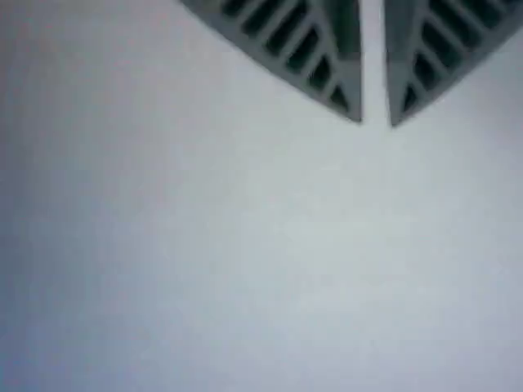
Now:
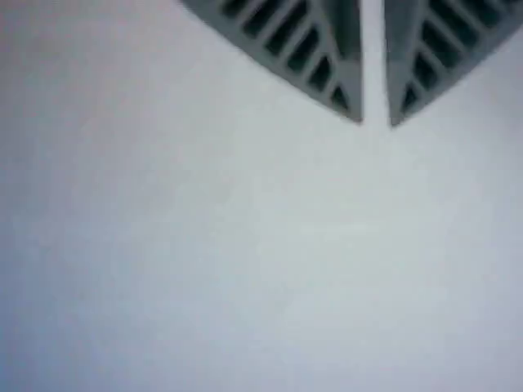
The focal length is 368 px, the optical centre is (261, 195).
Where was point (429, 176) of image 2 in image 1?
[429, 177]
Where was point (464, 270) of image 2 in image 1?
[464, 271]
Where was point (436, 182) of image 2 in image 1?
[436, 182]
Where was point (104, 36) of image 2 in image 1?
[104, 35]
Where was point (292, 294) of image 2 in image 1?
[291, 295]
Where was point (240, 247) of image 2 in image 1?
[240, 248]
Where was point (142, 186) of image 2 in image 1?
[142, 186]
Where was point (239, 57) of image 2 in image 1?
[239, 57]
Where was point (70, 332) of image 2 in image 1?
[68, 334]
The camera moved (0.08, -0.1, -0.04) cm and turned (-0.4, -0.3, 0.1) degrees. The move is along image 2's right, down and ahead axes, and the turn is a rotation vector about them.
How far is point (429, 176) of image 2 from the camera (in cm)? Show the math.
Match in image 1: (429, 177)
Lens distortion: small
Corrected for the turn = (429, 177) rotated by (0.4, 0.3, -0.1) degrees = (431, 174)
Parallax in x = 431 - 429 = 2 px, too small to triangulate
Depth by eye ≈ 16.9 cm
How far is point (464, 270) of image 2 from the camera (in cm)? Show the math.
Match in image 1: (464, 271)
Lens distortion: small
Corrected for the turn = (464, 271) rotated by (0.4, 0.3, -0.1) degrees = (466, 268)
Parallax in x = 466 - 464 = 2 px, too small to triangulate
Depth by eye ≈ 19.2 cm
